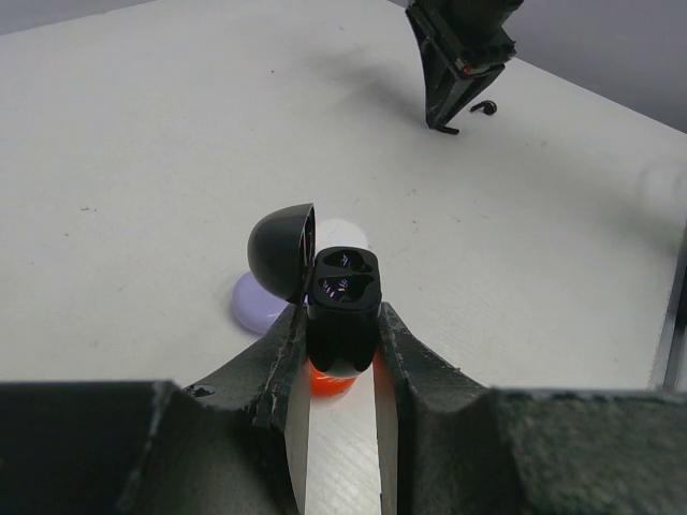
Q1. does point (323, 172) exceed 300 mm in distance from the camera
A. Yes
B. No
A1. A

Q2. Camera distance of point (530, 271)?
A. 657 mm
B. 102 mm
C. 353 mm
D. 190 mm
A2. C

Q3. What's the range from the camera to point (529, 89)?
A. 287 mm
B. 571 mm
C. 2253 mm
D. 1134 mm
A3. B

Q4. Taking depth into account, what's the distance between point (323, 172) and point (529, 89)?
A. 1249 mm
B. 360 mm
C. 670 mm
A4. B

